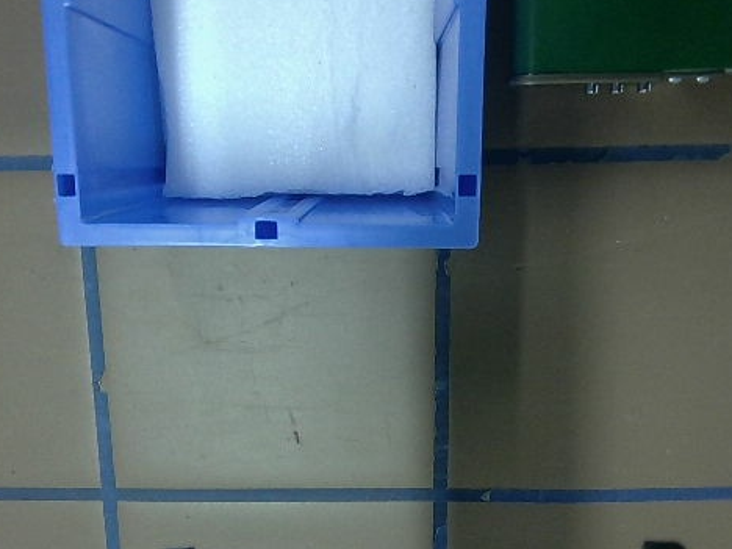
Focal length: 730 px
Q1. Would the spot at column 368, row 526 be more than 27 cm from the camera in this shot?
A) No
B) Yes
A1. B)

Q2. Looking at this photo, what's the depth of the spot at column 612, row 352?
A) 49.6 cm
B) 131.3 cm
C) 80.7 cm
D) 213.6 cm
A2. A)

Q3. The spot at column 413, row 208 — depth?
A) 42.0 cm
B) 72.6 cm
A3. A)

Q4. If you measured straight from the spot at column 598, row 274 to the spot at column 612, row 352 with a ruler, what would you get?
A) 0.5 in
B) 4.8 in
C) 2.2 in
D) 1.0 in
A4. C)

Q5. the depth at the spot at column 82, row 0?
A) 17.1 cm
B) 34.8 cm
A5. B)

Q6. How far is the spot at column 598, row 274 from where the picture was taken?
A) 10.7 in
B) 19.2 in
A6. B)

